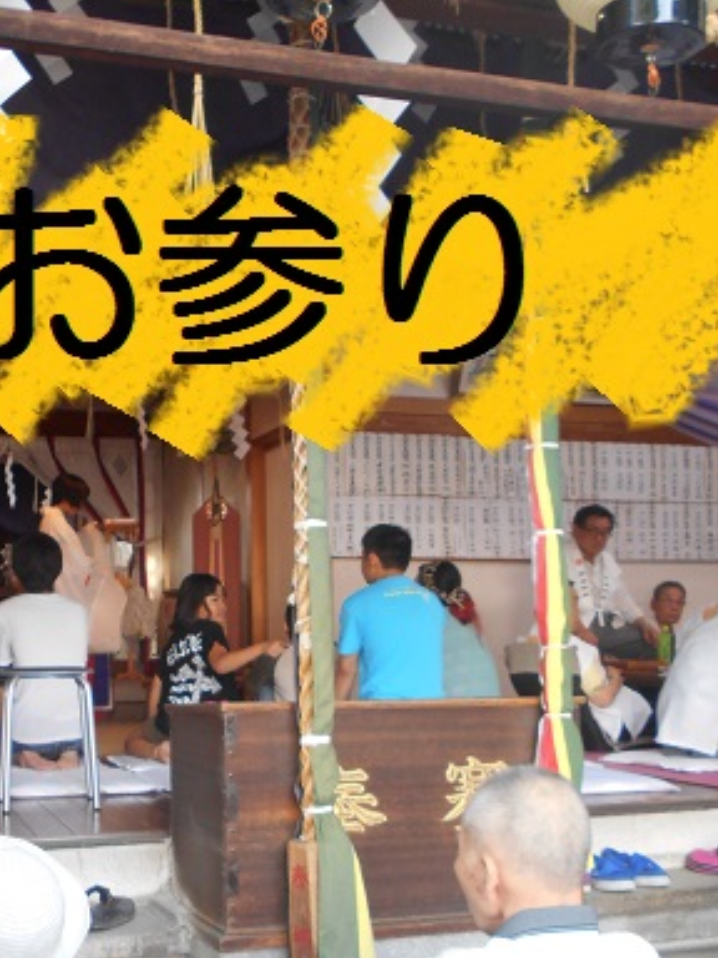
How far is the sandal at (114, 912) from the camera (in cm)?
355.6
